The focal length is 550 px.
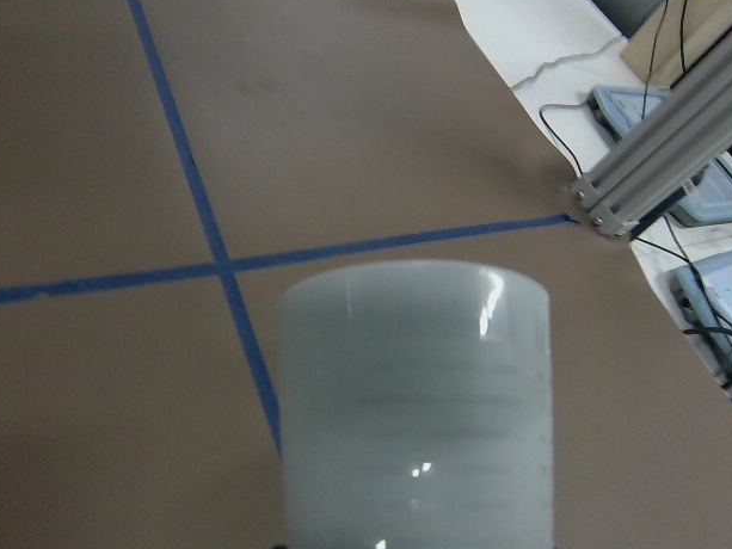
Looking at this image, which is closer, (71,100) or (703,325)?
(71,100)

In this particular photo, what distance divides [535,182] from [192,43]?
345mm

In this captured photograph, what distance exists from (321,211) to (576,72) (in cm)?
79.0

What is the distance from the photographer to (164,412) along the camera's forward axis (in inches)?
11.51

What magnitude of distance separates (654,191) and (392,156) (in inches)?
9.40

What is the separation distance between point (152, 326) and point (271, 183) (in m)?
0.148

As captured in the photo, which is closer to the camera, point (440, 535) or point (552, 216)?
point (440, 535)

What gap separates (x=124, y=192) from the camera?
35.8 cm

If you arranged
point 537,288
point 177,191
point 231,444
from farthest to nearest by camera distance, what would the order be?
point 177,191
point 231,444
point 537,288

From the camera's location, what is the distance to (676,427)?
1.439 feet

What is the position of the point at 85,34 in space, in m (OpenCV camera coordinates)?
(-0.217, -0.186, 0.424)

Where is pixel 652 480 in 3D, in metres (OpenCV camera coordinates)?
(0.207, 0.149, 0.400)

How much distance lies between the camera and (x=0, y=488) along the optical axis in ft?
0.807

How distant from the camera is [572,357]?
1.432 ft

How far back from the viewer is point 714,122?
1.463 ft

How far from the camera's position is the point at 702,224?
2.777ft

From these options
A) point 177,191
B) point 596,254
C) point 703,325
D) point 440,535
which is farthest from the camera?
point 703,325

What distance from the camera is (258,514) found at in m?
0.283

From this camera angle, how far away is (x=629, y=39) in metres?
1.212

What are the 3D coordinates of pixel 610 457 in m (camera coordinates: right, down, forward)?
(0.175, 0.131, 0.396)

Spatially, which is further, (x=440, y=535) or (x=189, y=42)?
(x=189, y=42)

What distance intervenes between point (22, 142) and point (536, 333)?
1.169ft

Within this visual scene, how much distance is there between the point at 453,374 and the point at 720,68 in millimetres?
461
